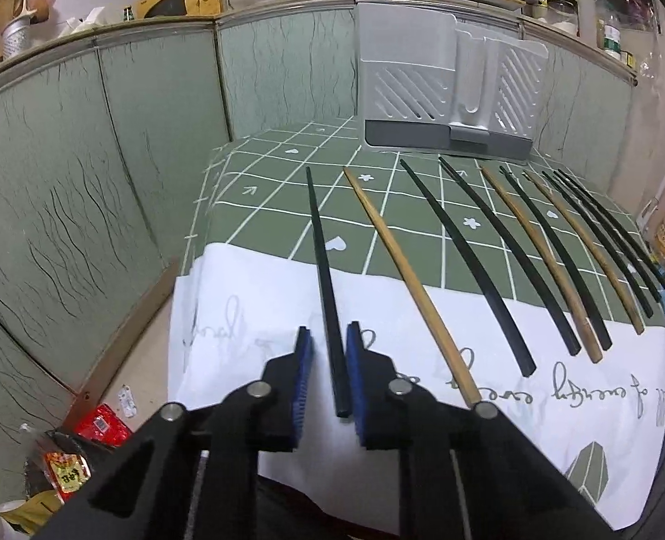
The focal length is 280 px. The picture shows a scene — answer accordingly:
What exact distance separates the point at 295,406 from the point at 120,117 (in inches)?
27.85

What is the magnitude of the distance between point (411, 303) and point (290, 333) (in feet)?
0.217

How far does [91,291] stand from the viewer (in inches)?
18.21

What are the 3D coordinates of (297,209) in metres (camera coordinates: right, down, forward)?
(-0.028, -0.048, 0.220)

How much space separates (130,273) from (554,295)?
0.790m

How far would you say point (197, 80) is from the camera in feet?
2.078

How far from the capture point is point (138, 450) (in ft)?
0.156

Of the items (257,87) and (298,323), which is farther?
(257,87)

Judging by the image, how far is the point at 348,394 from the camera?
4.25 inches

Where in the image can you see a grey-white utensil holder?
(446, 94)

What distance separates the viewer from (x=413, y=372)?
0.391ft

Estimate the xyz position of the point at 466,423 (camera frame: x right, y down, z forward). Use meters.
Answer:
(0.037, 0.042, 0.063)

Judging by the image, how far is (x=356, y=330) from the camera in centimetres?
12.1

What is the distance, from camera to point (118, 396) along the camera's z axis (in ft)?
1.699

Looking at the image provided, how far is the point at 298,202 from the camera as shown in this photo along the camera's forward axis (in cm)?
22.7

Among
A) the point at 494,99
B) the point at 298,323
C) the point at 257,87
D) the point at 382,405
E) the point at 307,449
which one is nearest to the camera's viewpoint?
the point at 382,405

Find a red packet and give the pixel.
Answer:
(101,426)

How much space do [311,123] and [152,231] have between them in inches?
20.43

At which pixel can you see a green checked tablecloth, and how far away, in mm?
(280, 154), 306 mm

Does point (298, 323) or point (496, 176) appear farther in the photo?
point (496, 176)
